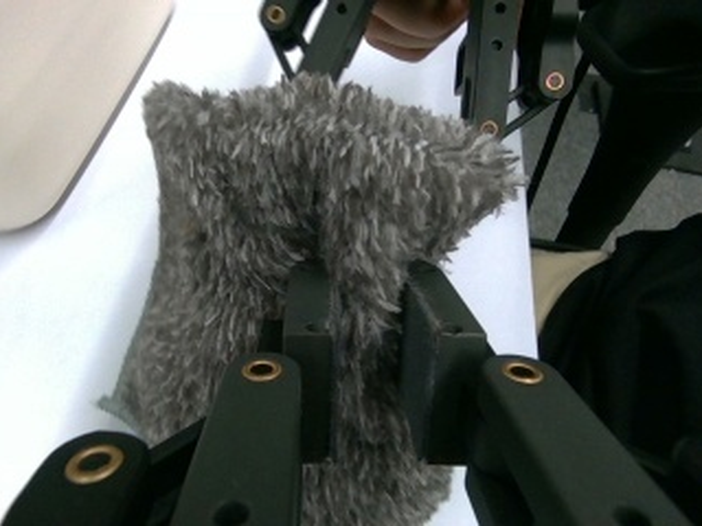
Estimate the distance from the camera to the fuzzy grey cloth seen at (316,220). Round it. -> 10 cm.
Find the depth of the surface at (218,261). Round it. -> 10 cm.
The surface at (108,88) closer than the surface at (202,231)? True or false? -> False.
